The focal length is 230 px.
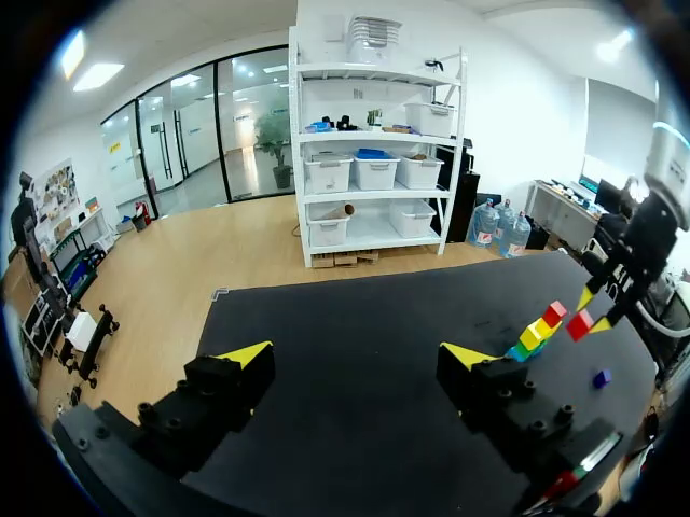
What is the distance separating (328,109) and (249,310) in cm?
167.8

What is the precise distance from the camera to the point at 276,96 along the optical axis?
2.12 meters

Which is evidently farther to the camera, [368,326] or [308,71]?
[308,71]

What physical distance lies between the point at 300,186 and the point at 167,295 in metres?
1.34

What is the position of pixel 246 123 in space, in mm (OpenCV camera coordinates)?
(-1404, -1811, 2273)

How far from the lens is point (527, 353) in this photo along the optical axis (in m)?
0.27

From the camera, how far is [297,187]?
1.36 metres

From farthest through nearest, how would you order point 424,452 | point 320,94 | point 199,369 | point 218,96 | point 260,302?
point 218,96
point 320,94
point 260,302
point 424,452
point 199,369

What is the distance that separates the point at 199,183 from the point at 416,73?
3.24 meters

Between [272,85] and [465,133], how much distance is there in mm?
2289

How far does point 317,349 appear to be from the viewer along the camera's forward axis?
1.139 feet

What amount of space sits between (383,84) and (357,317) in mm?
1834

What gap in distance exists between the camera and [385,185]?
1.46 meters

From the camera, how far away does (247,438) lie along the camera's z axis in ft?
0.69

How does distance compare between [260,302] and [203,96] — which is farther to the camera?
[203,96]

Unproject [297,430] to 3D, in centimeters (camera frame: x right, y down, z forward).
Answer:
(-7.7, 22.2, 23.5)

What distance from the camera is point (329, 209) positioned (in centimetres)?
166.0

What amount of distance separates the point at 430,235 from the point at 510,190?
1299mm

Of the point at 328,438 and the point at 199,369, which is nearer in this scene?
the point at 199,369

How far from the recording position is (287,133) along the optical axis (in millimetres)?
2466

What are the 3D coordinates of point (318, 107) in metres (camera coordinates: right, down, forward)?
(-0.284, -1.216, 1.444)

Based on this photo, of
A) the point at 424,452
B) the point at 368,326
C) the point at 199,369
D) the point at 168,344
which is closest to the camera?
the point at 199,369

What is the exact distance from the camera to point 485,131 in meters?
1.65
